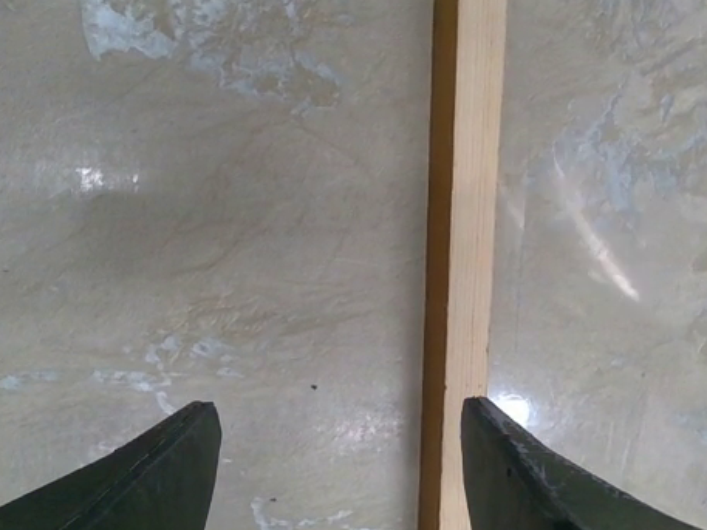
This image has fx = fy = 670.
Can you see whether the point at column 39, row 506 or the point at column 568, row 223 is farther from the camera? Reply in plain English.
The point at column 568, row 223 lies farther out.

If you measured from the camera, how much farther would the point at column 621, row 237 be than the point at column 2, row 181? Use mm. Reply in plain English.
by 49mm

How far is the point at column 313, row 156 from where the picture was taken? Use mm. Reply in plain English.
Roughly 204mm from the viewpoint.

